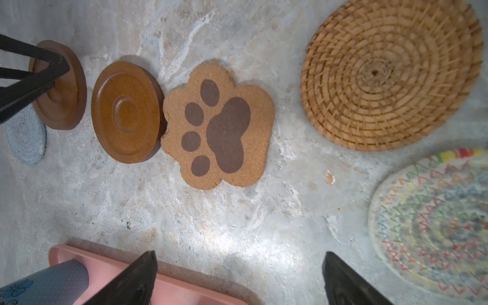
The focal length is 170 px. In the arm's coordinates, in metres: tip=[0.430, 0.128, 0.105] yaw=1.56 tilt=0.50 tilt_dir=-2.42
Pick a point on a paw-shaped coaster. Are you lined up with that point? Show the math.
Paw-shaped coaster: pixel (219, 116)
Where the gripper would land: (261, 208)
Gap right in the image ~ -0.042 m
Gap up in the image ~ 0.087 m
Image right, in the arm's axes = (cos(yaw), sin(yaw)) = (cos(1.56), sin(1.56)) = (0.011, 1.000)
Image up, in the arm's axes = (-sin(yaw), cos(yaw)) = (-1.000, 0.011)
Move = gap right * image right + gap up * image up = -0.042 * (0.011, 1.000) + 0.087 * (-1.000, 0.011) = (-0.087, -0.041) m
New position = tip + move = (0.430, 0.128) + (-0.087, -0.041) = (0.343, 0.087) m
Length of the move = sqrt((-0.087)**2 + (-0.041)**2) = 0.096 m
Lined up (within 0.02 m)? 0.096 >= 0.02, so no
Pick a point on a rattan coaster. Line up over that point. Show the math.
Rattan coaster: pixel (392, 65)
Where the gripper would land: (261, 208)
Gap right in the image ~ 0.094 m
Gap up in the image ~ 0.114 m
Image right, in the arm's axes = (cos(yaw), sin(yaw)) = (cos(1.56), sin(1.56)) = (0.011, 1.000)
Image up, in the arm's axes = (-sin(yaw), cos(yaw)) = (-1.000, 0.011)
Move = gap right * image right + gap up * image up = 0.094 * (0.011, 1.000) + 0.114 * (-1.000, 0.011) = (-0.113, 0.095) m
New position = tip + move = (0.430, 0.128) + (-0.113, 0.095) = (0.317, 0.223) m
Length of the move = sqrt((-0.113)**2 + 0.095**2) = 0.148 m
Lined up before moving (within 0.02 m)? 0.148 >= 0.02, so no
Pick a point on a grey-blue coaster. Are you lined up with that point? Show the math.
Grey-blue coaster: pixel (33, 150)
Where the gripper would land: (261, 208)
Gap right in the image ~ -0.379 m
Gap up in the image ~ 0.053 m
Image right, in the arm's axes = (cos(yaw), sin(yaw)) = (cos(1.56), sin(1.56)) = (0.011, 1.000)
Image up, in the arm's axes = (-sin(yaw), cos(yaw)) = (-1.000, 0.011)
Move = gap right * image right + gap up * image up = -0.379 * (0.011, 1.000) + 0.053 * (-1.000, 0.011) = (-0.057, -0.378) m
New position = tip + move = (0.430, 0.128) + (-0.057, -0.378) = (0.373, -0.250) m
Length of the move = sqrt((-0.057)**2 + (-0.378)**2) = 0.382 m
Lined up (within 0.02 m)? 0.382 >= 0.02, so no
